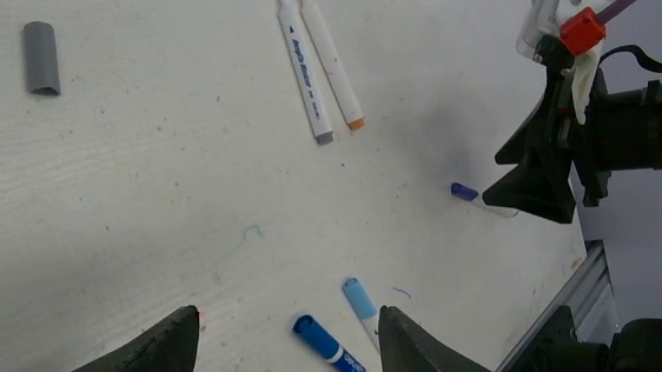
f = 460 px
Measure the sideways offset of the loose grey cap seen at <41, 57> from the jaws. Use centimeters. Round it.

My estimate is 11cm left.

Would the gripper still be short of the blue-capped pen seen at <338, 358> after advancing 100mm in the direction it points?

no

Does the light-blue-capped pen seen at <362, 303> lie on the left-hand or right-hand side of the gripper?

My answer: right.

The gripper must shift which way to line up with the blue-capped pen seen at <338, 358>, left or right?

That's right.

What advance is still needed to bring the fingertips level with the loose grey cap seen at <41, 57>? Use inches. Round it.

About 4in.

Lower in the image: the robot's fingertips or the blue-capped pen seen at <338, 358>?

In the image, the blue-capped pen seen at <338, 358> appears lower than the robot's fingertips.

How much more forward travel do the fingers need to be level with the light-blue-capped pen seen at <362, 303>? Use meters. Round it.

I'd say 0.10m.

